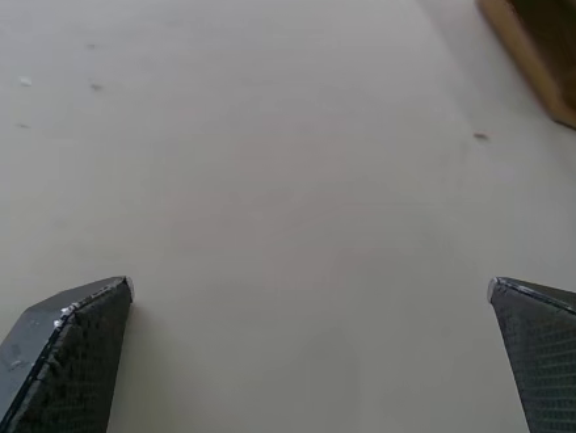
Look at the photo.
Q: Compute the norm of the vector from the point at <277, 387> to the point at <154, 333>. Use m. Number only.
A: 0.027
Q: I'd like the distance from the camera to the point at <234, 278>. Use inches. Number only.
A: 4.4
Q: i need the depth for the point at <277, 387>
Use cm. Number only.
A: 10.2
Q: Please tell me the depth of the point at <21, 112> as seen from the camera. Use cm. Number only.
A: 11.3
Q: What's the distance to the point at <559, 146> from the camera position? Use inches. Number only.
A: 7.5
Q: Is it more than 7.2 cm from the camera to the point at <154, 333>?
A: yes
